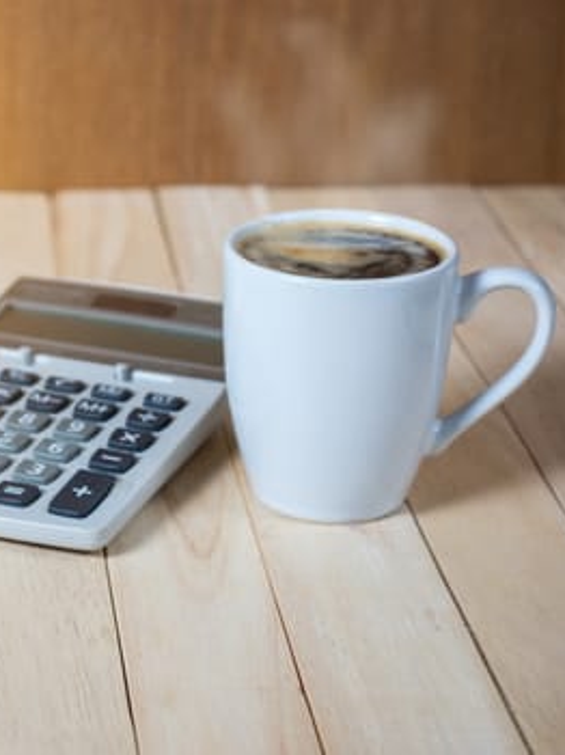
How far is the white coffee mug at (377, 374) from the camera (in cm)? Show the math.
Edges: (221, 319), (555, 319)
Physical span ≈ 12.3 cm
Apparent span = 555 − 221 = 334 px
Focal length ≈ 2460 px
Depth = focal length × physical span ÷ apparent span = 2460 × 12.3 ÷ 334 = 90.6 cm
